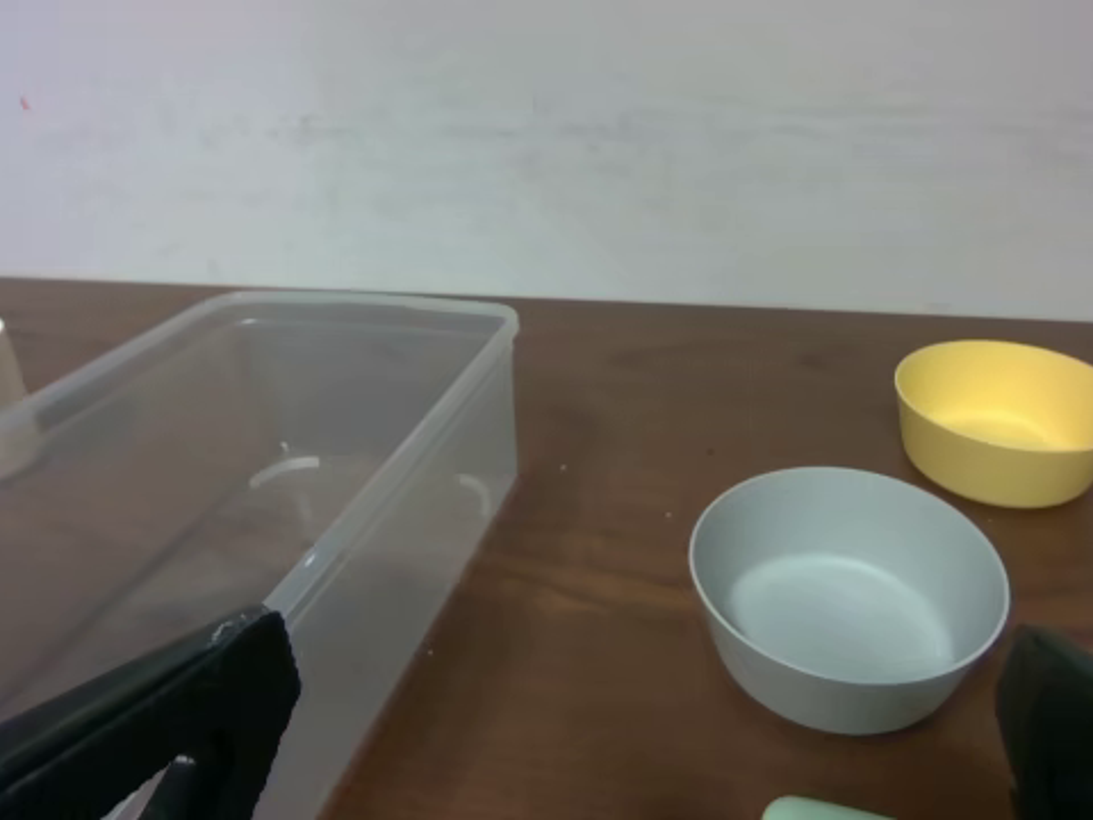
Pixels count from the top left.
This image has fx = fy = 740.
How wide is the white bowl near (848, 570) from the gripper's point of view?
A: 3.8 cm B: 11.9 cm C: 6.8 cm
B
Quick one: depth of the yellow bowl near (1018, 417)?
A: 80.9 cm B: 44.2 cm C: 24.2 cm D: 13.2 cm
B
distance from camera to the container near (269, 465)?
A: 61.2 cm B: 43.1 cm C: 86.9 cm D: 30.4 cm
B
